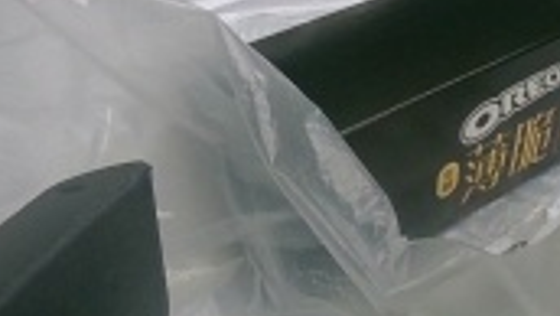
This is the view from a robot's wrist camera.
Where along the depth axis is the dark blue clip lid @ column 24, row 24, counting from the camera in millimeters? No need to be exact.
no dark blue clip lid in this image
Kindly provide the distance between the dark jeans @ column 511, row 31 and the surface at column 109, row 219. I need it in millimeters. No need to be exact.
dark jeans not visible
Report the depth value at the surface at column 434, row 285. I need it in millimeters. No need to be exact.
98
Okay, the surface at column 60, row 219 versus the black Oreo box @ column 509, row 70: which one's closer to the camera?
surface at column 60, row 219
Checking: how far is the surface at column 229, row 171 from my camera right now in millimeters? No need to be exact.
137
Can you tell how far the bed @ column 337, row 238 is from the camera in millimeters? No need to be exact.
not found
